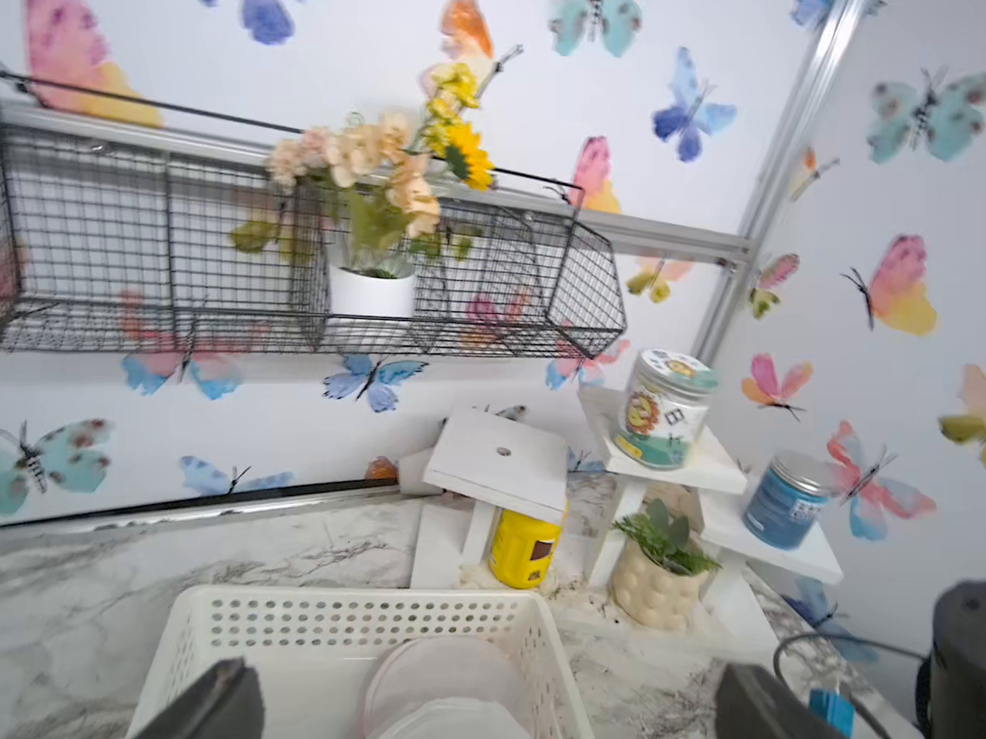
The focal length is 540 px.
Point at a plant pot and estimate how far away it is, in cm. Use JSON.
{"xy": [658, 598], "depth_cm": 62.9}
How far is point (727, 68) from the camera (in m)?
0.720
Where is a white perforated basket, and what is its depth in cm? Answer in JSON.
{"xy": [314, 638], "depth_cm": 51.3}
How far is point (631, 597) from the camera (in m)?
0.644
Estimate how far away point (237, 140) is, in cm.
50.5
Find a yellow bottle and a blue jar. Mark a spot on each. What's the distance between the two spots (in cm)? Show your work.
Yellow bottle: pixel (524, 538), depth: about 60.2 cm
Blue jar: pixel (793, 494), depth: about 56.5 cm
Gap across the image: about 28.2 cm
Depth gap = 60.2 - 56.5 = 3.7 cm
Distance = sqrt(gap across the image^2 + depth gap^2) = sqrt(28.2^2 + 3.7^2) = 28.4 cm
